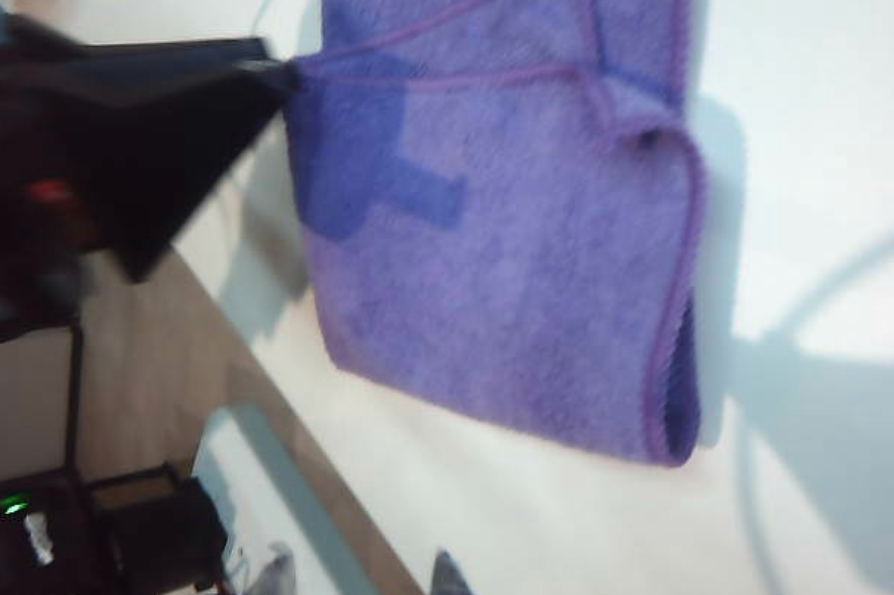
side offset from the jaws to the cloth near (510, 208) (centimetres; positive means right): +3.1
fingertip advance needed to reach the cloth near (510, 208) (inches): 5.1
